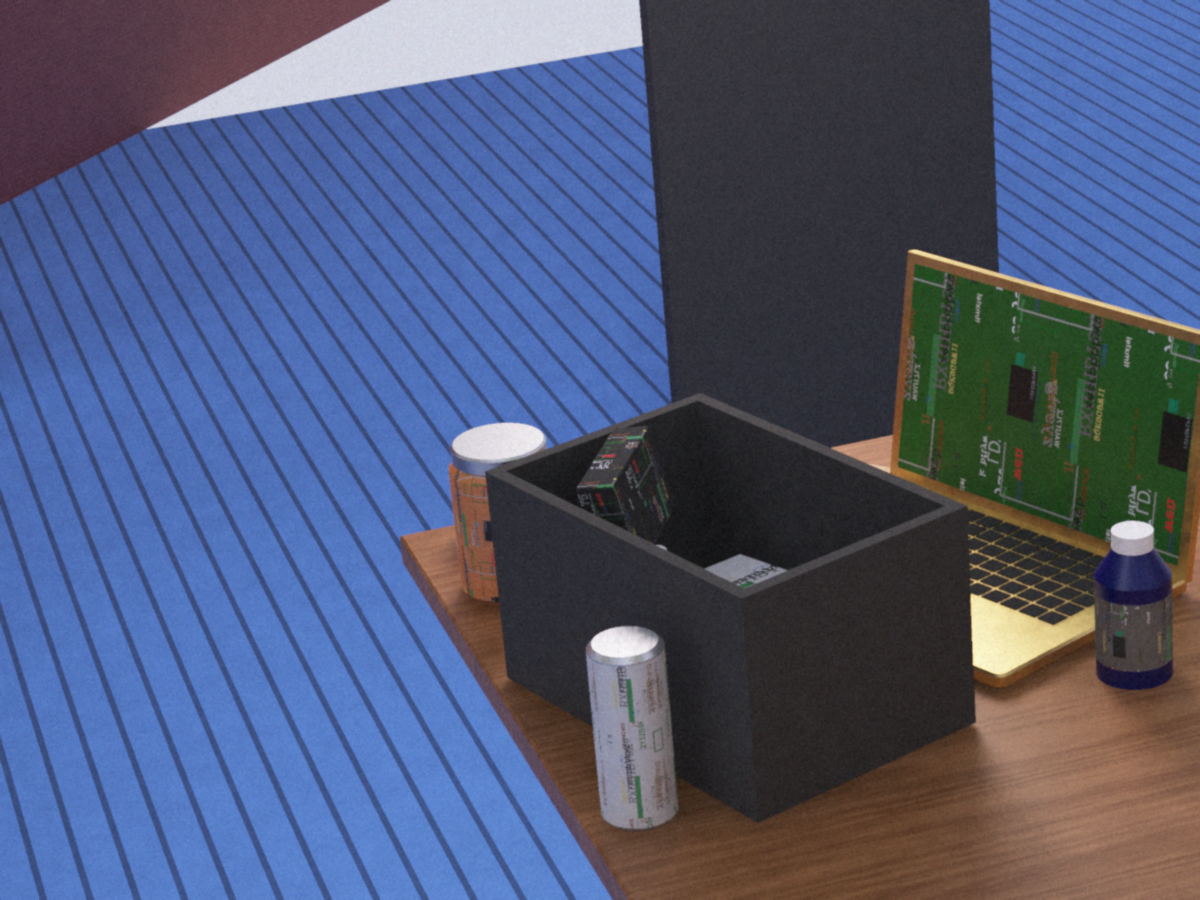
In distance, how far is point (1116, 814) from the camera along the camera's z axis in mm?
2064

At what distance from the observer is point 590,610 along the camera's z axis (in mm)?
2185

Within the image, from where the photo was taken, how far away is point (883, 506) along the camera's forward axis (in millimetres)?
2186

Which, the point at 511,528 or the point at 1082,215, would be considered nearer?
the point at 511,528

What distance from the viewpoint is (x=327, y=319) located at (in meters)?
5.578

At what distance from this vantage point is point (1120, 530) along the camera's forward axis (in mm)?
2201

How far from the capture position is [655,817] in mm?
2089

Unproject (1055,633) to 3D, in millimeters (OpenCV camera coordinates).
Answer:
(338, 136, 2281)

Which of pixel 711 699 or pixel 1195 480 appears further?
pixel 1195 480

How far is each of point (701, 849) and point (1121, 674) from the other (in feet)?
1.179

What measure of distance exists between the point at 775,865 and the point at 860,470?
0.311m

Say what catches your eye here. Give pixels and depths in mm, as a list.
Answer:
- laptop (1044, 445): 2433 mm
- can (632, 728): 2059 mm

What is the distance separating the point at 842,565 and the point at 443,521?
268.3cm

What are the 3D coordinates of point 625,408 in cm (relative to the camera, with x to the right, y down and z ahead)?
(4.2, -6.8, 507.4)

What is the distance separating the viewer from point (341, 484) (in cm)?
488.4

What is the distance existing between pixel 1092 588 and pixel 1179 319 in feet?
9.740

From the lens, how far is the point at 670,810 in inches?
82.53

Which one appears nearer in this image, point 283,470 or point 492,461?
point 492,461
